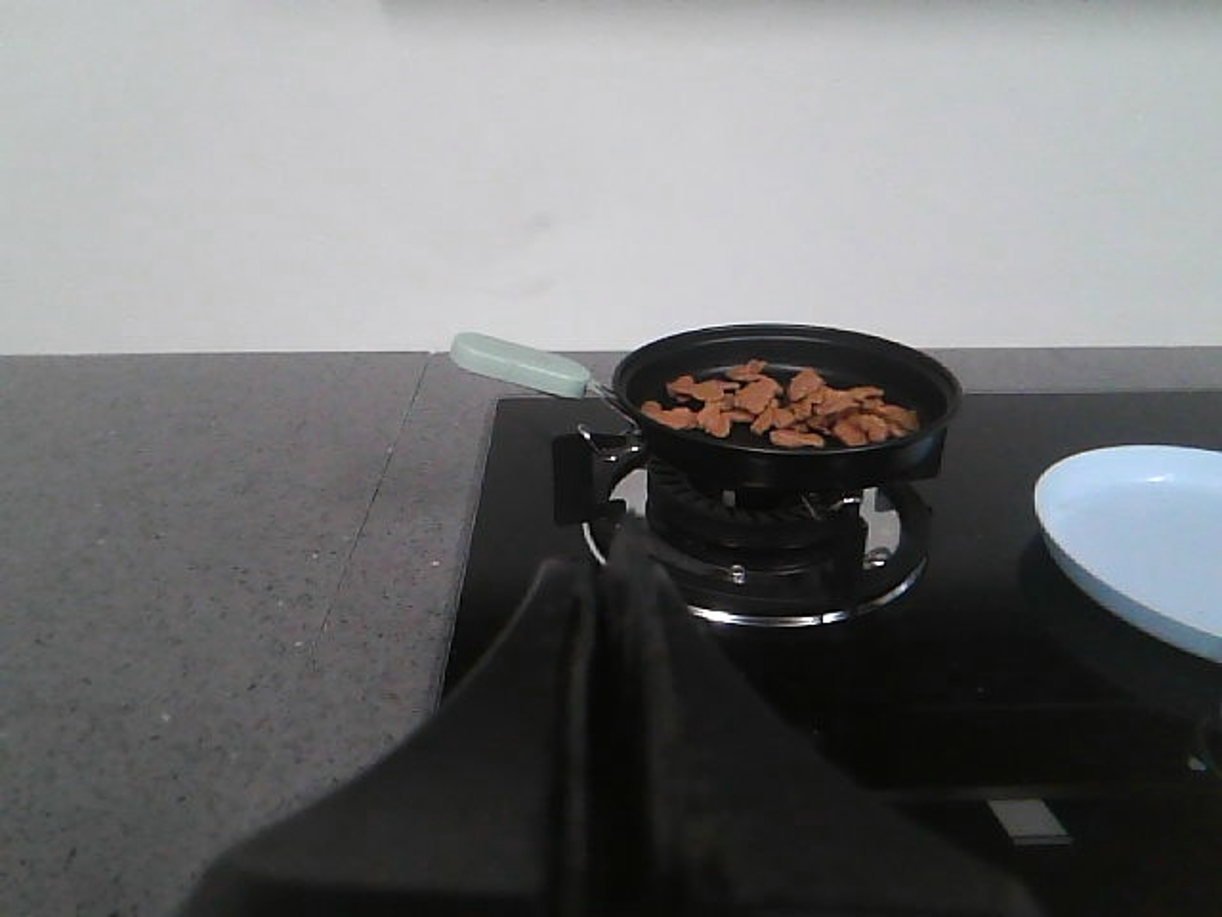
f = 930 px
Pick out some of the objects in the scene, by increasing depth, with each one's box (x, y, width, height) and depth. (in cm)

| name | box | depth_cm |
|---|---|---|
| black gas stove | [445, 392, 777, 523] | 39.5 |
| brown meat piece | [769, 428, 56, 21] | 44.0 |
| brown meat piece | [832, 415, 37, 32] | 44.2 |
| brown meat piece | [813, 388, 44, 30] | 45.6 |
| brown meat piece | [697, 403, 34, 34] | 45.7 |
| brown meat piece | [642, 401, 55, 29] | 46.2 |
| brown meat piece | [735, 376, 46, 39] | 46.7 |
| brown meat piece | [787, 367, 38, 34] | 47.1 |
| black frying pan | [451, 325, 509, 166] | 47.7 |
| white plate | [1035, 445, 187, 218] | 48.4 |
| brown meat piece | [726, 359, 42, 23] | 51.9 |

